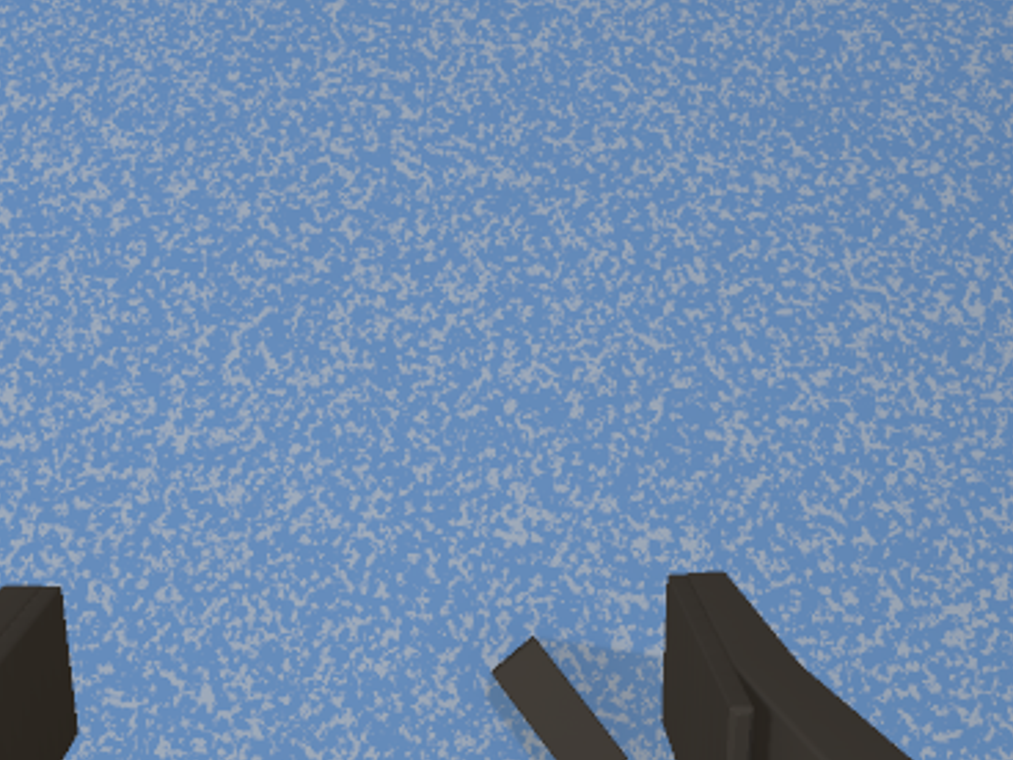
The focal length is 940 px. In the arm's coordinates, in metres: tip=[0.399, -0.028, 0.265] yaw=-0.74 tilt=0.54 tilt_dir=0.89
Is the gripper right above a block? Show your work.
Block: pixel (560, 717)
Where the gripper would land: (459, 630)
Gap right in the image ~ 0.039 m
Gap up in the image ~ -0.032 m
Image right, in the arm's axes = (cos(yaw), sin(yaw)) = (cos(-0.74), sin(-0.74)) = (0.738, -0.674)
Image up, in the arm's axes = (-sin(yaw), cos(yaw)) = (0.674, 0.738)
Move = gap right * image right + gap up * image up = 0.039 * (0.738, -0.674) + (-0.032) * (0.674, 0.738) = (0.007, -0.050) m
New position = tip + move = (0.399, -0.028) + (0.007, -0.050) = (0.406, -0.078) m
Length of the move = sqrt(0.007**2 + (-0.050)**2) = 0.050 m
Lined up (within 0.02 m)? 0.050 >= 0.02, so no
